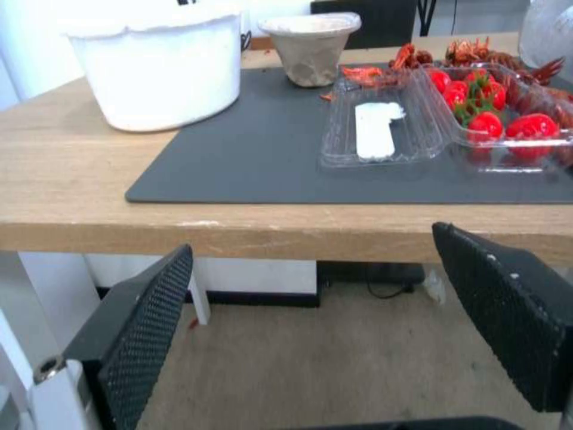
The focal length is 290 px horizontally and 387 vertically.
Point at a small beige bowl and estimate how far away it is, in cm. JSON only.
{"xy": [311, 45], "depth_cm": 38.1}
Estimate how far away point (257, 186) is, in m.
0.249
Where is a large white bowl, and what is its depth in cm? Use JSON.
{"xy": [158, 71], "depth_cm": 32.0}
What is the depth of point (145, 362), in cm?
8.2
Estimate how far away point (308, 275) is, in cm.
109.2
